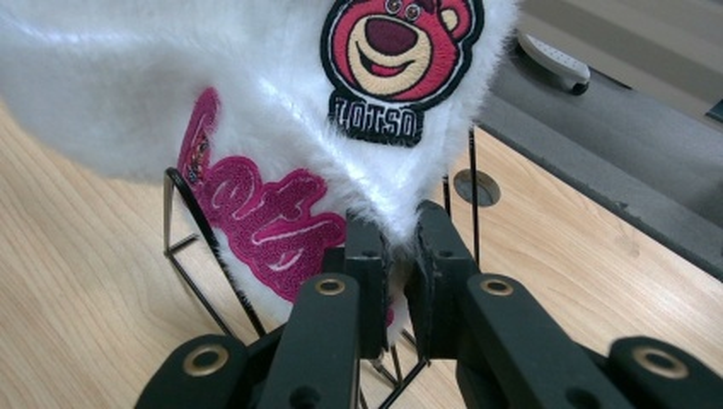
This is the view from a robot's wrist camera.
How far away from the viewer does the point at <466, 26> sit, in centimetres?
Estimated at 9.0 cm.

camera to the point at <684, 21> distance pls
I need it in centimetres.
The camera is 95.8 cm from the point at <684, 21>.

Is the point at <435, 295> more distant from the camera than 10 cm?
No

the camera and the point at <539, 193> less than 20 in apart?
Yes

